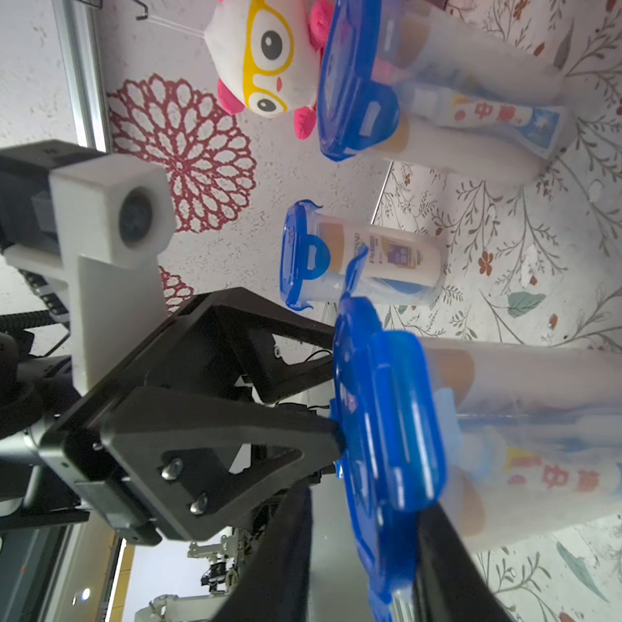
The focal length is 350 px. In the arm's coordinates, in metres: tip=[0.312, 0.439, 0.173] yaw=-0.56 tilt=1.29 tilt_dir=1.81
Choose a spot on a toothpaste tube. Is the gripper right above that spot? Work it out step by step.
Toothpaste tube: at (584, 474)
Where the gripper would land: (582, 481)
Offset right in the picture ≈ -0.003 m
Offset up in the picture ≈ 0.001 m
Picture right, in the arm's axes = (cos(yaw), sin(yaw)) = (cos(-0.56), sin(-0.56)) = (0.847, -0.531)
Picture up, in the arm's axes = (-sin(yaw), cos(yaw)) = (0.531, 0.847)
Move = offset right × picture right + offset up × picture up = -0.003 × (0.847, -0.531) + 0.001 × (0.531, 0.847) = (-0.002, 0.002) m
Target = tip + move = (0.312, 0.439) + (-0.002, 0.002) = (0.310, 0.441) m
Length of the move = √((-0.002)² + 0.002²) = 0.003 m
Lined up (within 0.02 m)? 0.003 < 0.02, so yes
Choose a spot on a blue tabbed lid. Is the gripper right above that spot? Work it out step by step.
Blue tabbed lid: at (385, 432)
Where the gripper would land: (582, 481)
Offset right in the picture ≈ 0.015 m (measured in the arm's xy plane; from this camera angle, the point appears left of the landing spot)
Offset up in the picture ≈ 0.018 m
Picture right, in the arm's axes = (cos(yaw), sin(yaw)) = (cos(-0.56), sin(-0.56)) = (0.847, -0.531)
Picture up, in the arm's axes = (-sin(yaw), cos(yaw)) = (0.531, 0.847)
Move = offset right × picture right + offset up × picture up = 0.015 × (0.847, -0.531) + 0.018 × (0.531, 0.847) = (0.022, 0.007) m
Target = tip + move = (0.312, 0.439) + (0.022, 0.007) = (0.334, 0.446) m
Length of the move = √(0.022² + 0.007²) = 0.023 m
Lined up (within 0.02 m)? 0.023 ≥ 0.02, so no
